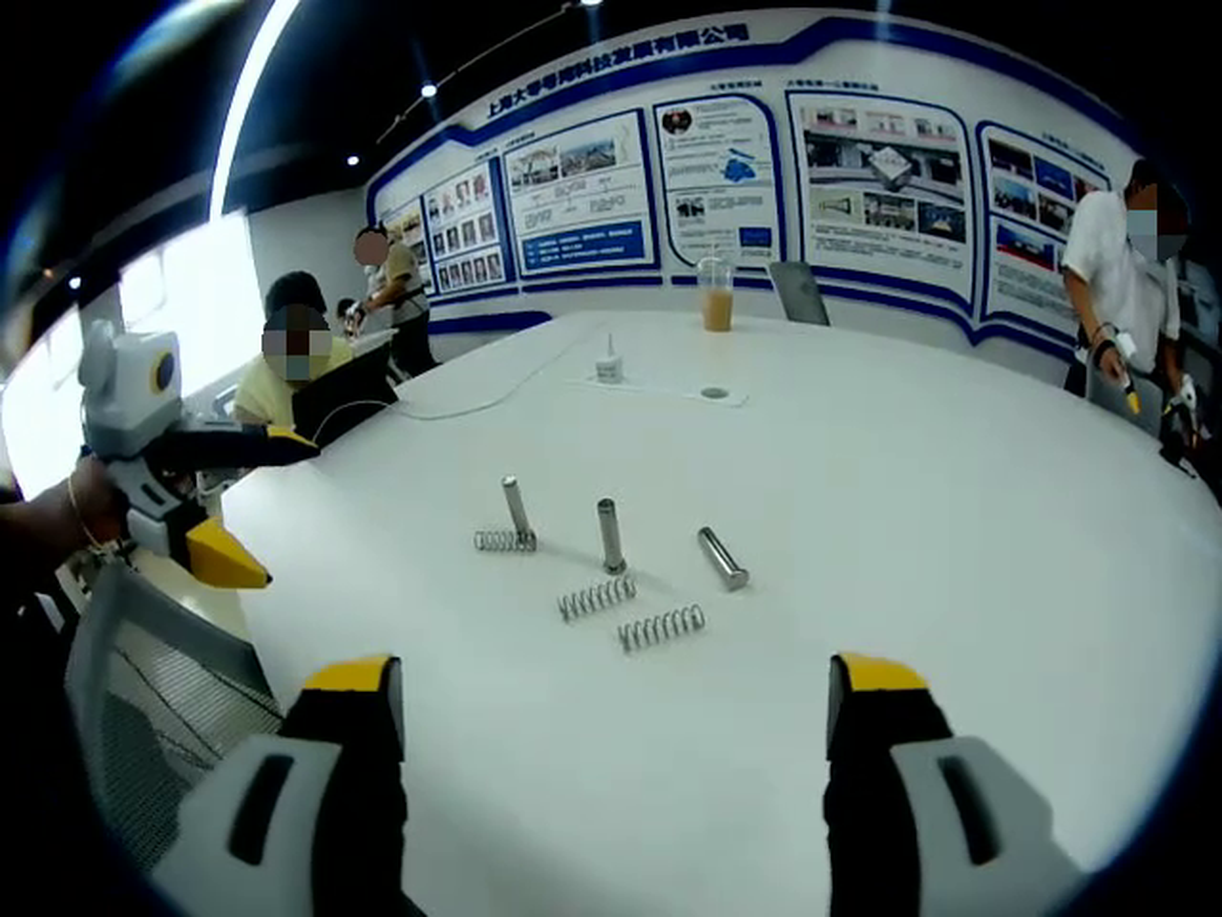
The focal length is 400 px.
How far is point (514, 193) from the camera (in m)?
2.37
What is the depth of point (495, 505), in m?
0.37
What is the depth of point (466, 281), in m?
3.10
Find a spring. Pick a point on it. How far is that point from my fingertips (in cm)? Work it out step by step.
Where the fingertips would meet: pixel (630, 656), depth: about 12.5 cm
Spring: pixel (617, 591), depth: about 26.5 cm
Ahead = object depth - fingertip depth = 26.5 - 12.5 = 14.0 cm
Right of the fingertips: about -0.4 cm
Down from the fingertips: about 1.9 cm
Total distance = sqrt(ahead^2 + right^2 + down^2) = sqrt(14.0^2 + (-0.4)^2 + 1.9^2) = 14.1 cm
